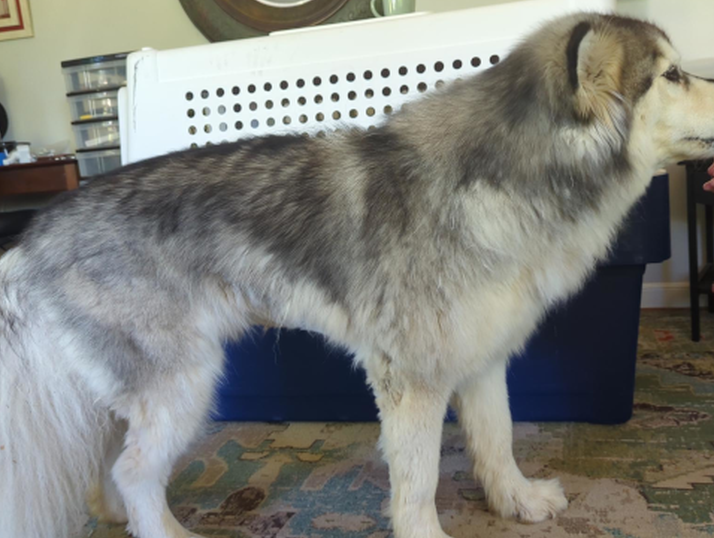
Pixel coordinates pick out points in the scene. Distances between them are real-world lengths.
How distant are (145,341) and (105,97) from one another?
8.61ft

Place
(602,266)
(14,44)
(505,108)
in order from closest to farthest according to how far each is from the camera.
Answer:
(505,108) → (602,266) → (14,44)

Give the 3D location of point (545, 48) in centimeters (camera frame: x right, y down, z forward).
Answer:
(34, -40, 119)

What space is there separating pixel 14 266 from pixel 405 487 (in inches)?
36.6

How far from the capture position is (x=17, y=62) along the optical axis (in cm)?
401

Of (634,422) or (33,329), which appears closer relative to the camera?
(33,329)

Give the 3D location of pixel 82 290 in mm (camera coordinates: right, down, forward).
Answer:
(-548, 43, 1347)

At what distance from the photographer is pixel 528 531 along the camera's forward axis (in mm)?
1434

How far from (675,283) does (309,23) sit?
2217 millimetres

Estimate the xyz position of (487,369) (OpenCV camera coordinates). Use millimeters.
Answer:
(291, 224, 1460)

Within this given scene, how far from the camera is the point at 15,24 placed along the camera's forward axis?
3941 millimetres

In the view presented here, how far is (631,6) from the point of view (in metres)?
3.00

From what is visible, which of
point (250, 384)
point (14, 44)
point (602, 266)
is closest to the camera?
point (602, 266)

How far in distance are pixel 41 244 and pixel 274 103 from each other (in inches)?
32.8

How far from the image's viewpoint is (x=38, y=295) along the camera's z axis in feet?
4.51

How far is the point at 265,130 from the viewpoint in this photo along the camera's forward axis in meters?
1.97

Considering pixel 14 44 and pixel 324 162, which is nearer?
pixel 324 162

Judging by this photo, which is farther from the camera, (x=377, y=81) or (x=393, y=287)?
(x=377, y=81)

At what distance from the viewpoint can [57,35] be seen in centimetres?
390

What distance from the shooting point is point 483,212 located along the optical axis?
3.94ft

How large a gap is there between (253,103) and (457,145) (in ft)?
3.13

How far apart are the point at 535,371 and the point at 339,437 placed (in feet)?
2.05

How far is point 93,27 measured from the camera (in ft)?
12.6
